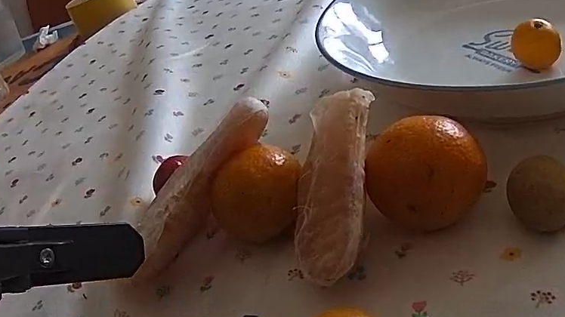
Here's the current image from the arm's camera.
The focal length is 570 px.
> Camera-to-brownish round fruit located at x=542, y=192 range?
18 cm
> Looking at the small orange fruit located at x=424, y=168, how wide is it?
4 cm
